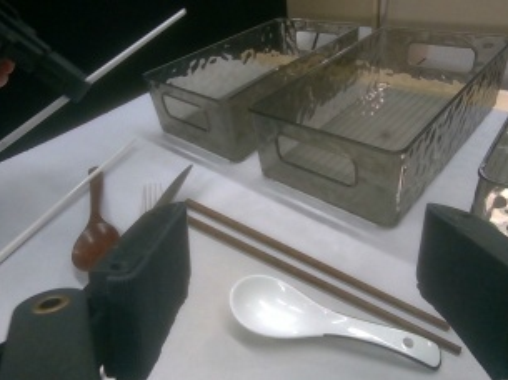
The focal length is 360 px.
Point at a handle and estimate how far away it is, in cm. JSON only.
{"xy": [395, 339], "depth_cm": 21.7}
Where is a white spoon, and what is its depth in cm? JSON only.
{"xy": [275, 312], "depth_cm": 24.8}
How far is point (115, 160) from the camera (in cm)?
44.8
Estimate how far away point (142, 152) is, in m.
0.453
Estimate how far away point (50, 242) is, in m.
0.349
